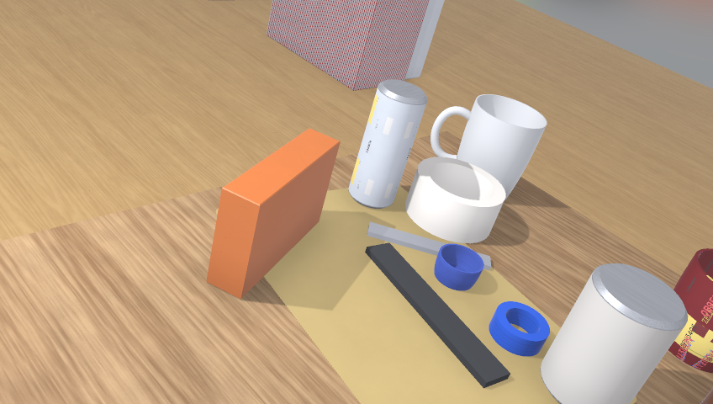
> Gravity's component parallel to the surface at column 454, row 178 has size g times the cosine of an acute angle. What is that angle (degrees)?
0 degrees.
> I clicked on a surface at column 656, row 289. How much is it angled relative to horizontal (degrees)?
0 degrees.
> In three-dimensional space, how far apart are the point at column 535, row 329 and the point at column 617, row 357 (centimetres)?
10.8 cm.
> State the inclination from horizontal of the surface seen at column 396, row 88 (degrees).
1 degree.
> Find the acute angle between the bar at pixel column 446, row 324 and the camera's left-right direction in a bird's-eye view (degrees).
57 degrees.
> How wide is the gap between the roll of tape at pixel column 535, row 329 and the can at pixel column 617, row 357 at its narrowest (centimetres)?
0.8 cm.
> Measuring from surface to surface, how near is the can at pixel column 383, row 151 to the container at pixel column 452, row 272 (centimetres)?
9.5 cm.
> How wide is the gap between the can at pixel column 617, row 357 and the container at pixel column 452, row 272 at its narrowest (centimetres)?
9.5 cm.
